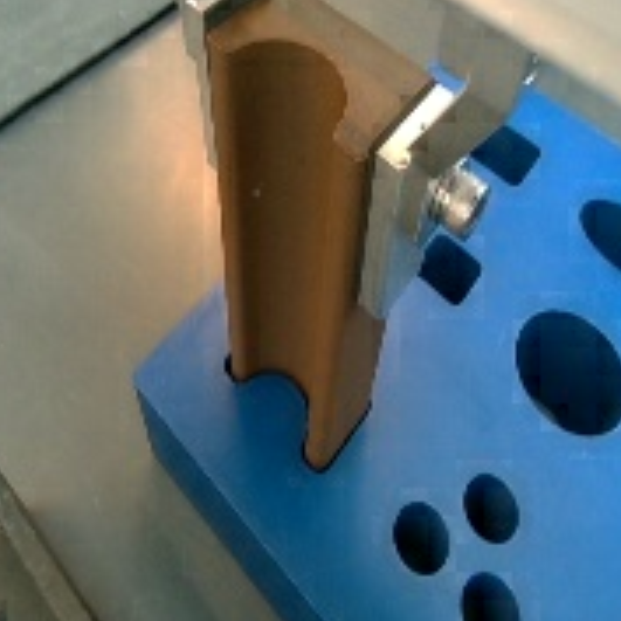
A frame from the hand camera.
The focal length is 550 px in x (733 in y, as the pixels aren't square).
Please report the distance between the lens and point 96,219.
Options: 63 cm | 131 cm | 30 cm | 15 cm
30 cm
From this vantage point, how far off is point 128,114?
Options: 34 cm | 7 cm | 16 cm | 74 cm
34 cm
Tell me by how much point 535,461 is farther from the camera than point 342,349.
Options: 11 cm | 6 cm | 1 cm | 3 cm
6 cm
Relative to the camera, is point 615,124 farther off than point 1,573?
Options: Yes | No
Yes
